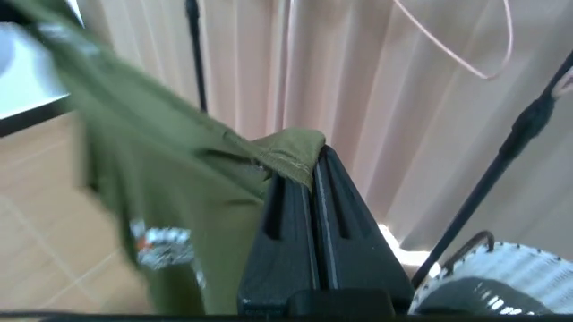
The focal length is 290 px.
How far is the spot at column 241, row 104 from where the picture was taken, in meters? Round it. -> Roughly 1.08 m from the viewpoint.
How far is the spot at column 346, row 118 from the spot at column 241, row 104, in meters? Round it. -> I'd say 0.40 m.
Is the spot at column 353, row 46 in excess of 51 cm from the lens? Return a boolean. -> True
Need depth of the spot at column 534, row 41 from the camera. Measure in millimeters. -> 600 mm.
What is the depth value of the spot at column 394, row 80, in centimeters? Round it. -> 79 cm, roughly.
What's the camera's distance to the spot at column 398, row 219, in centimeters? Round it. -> Roughly 105 cm from the viewpoint.
